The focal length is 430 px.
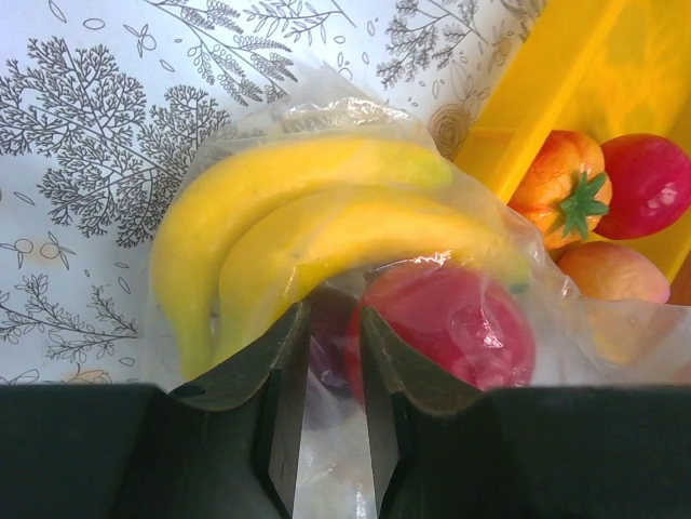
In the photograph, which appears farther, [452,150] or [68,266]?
[452,150]

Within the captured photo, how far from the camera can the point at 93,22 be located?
0.17m

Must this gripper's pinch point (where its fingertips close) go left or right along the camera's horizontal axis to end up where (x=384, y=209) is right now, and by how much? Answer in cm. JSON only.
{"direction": "right", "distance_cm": 1.9}

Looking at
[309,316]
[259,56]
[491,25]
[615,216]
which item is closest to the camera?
[309,316]

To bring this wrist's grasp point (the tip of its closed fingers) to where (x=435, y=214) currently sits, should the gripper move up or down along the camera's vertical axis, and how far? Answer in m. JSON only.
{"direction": "up", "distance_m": 0.037}

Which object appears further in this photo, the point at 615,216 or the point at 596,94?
the point at 596,94

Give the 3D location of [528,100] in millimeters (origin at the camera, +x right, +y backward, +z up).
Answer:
(109, -240, 93)

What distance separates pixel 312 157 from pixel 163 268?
0.222 feet

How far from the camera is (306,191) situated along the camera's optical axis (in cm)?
15.9

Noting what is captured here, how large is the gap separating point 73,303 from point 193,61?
4.73 inches

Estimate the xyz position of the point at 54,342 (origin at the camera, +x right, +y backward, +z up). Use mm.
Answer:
(-126, -187, -35)

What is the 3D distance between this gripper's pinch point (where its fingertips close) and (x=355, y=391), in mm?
34

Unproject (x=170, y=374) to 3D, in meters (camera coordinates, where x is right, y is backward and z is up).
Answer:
(-0.086, -0.217, -0.057)

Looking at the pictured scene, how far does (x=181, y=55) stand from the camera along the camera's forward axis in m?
0.18

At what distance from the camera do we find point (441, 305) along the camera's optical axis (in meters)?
0.15

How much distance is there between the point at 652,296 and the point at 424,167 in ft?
0.81

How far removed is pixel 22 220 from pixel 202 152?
0.256ft

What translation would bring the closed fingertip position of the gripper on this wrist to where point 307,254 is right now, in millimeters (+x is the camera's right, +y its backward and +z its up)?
(-9, 4, 21)

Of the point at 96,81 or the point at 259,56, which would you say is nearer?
the point at 96,81

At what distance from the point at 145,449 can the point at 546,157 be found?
0.26 m

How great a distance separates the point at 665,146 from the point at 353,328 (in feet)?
0.94

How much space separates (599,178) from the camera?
0.25m

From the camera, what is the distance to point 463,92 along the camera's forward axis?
0.882 ft

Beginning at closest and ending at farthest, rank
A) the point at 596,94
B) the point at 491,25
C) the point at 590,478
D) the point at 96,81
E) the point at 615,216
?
the point at 590,478, the point at 96,81, the point at 491,25, the point at 615,216, the point at 596,94

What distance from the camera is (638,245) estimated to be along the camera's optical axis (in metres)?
0.38

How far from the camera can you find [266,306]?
0.473 ft

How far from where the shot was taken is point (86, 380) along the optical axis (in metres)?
0.20
